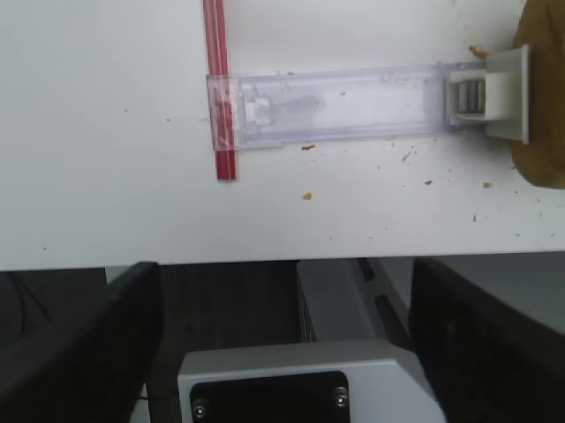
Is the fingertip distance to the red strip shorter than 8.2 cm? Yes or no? no
